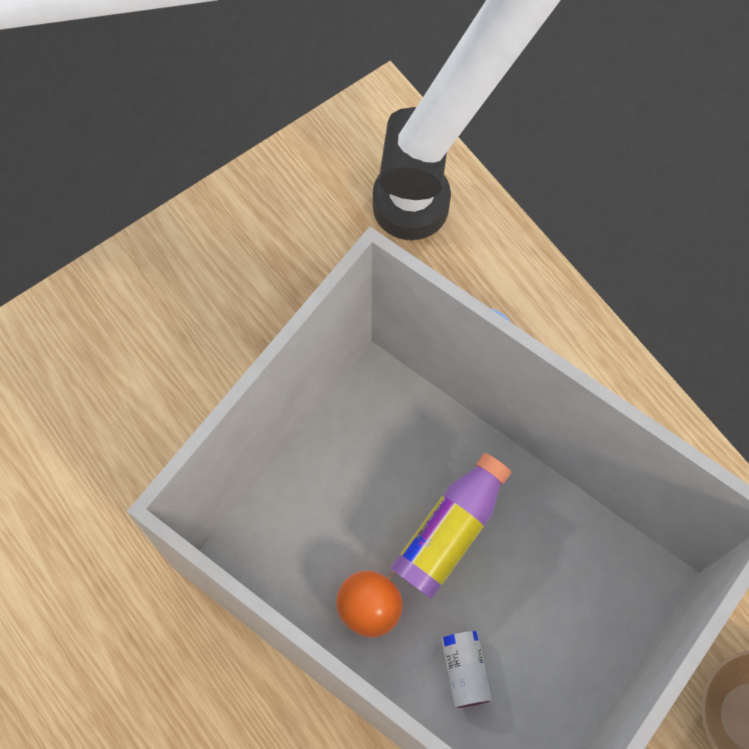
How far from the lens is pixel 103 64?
2372mm

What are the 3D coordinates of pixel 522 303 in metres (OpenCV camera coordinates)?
(0.149, -0.071, 1.176)

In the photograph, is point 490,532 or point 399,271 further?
point 490,532

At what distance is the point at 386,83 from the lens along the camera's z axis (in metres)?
1.26

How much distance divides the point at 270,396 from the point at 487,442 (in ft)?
0.81

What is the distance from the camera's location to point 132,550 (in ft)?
3.57

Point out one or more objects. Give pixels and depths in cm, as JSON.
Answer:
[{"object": "bottle", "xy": [452, 526], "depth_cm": 101.8}]

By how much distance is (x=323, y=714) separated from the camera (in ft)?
3.40

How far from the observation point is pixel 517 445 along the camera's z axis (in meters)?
1.12

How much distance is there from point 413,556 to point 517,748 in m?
0.19

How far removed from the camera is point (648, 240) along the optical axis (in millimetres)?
2241

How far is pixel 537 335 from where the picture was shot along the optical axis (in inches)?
45.84

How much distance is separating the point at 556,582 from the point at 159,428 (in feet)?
1.32

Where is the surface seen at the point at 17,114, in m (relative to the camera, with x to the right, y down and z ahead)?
(-0.710, -0.516, 2.330)

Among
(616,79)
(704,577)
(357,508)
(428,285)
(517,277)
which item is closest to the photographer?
(428,285)

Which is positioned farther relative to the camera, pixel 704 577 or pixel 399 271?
pixel 704 577

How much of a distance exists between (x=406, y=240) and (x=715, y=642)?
489 millimetres

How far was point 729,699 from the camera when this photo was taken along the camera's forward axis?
104.0cm
